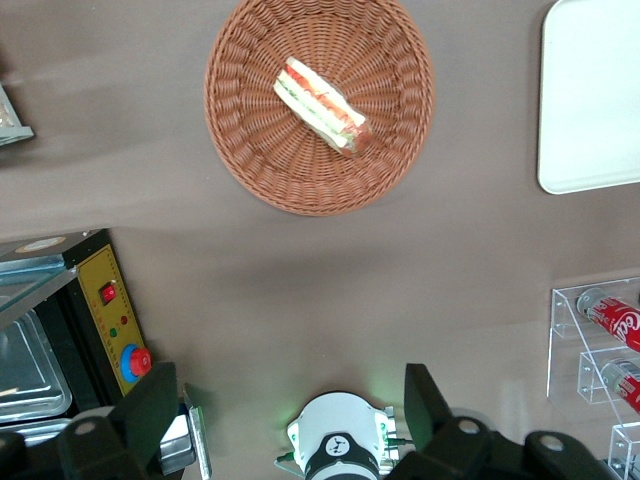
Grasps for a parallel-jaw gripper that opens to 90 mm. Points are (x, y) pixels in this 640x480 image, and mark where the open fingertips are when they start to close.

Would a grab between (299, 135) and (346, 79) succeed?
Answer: Yes

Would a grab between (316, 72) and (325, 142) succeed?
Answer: No

